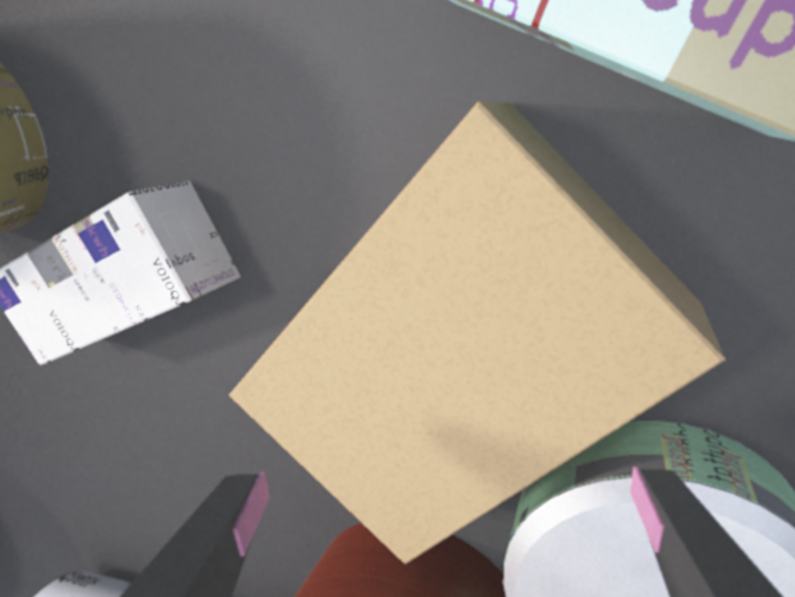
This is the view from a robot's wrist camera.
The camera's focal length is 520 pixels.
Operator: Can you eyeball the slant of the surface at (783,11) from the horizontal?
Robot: approx. 0 degrees
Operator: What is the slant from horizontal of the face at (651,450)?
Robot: approx. 90 degrees
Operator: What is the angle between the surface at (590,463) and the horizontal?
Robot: approx. 90 degrees
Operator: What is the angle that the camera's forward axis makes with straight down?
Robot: approx. 29 degrees
